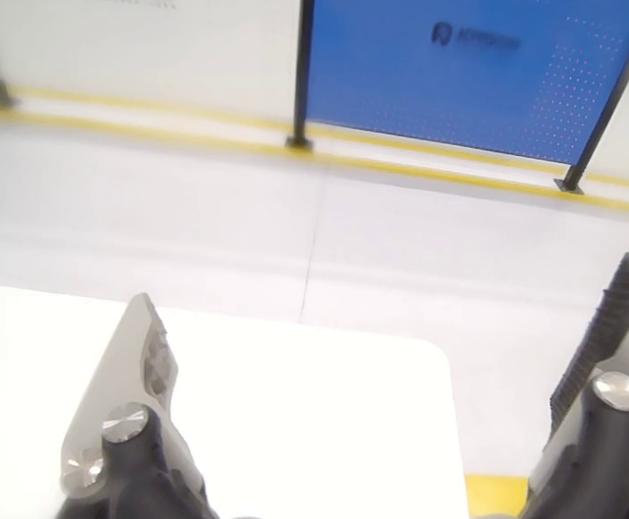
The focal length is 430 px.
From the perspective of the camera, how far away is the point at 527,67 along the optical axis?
5.934ft

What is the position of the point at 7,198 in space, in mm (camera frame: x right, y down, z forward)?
(-1097, -219, 1699)

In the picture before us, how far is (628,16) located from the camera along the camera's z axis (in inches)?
63.34

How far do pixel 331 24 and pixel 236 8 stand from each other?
39.6 centimetres

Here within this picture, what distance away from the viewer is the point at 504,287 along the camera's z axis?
146.5 cm

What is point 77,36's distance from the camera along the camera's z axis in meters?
2.028

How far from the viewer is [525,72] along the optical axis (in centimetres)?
181.9

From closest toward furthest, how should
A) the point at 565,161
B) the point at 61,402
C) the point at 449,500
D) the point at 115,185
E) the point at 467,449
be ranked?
the point at 449,500, the point at 61,402, the point at 467,449, the point at 115,185, the point at 565,161

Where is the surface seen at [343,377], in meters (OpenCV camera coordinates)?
(0.029, 0.121, 0.443)

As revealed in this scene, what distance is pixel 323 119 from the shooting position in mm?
2106

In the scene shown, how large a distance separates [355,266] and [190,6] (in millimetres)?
1309

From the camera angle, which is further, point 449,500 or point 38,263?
point 38,263

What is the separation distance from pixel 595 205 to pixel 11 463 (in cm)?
226.7

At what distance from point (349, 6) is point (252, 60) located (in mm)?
491

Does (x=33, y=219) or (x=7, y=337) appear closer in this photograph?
(x=7, y=337)

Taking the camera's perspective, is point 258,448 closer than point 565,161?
Yes

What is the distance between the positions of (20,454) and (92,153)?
71.19 inches

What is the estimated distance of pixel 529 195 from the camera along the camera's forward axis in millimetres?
1924

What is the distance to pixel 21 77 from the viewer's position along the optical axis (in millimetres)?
2199

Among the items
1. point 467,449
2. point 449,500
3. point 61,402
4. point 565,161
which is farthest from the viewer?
point 565,161

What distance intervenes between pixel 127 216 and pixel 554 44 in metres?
1.868

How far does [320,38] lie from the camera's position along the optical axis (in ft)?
6.160

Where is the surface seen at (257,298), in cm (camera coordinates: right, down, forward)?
(-17.5, 11.8, 138.6)
